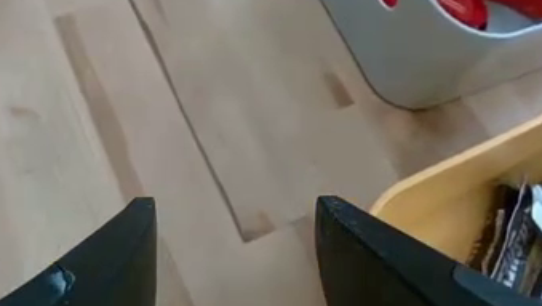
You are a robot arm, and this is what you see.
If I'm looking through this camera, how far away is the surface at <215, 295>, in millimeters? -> 235 mm
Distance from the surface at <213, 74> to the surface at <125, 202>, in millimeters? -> 84 mm
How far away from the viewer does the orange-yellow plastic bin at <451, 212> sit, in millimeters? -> 263 mm
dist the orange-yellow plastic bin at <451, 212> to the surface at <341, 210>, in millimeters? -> 179 mm
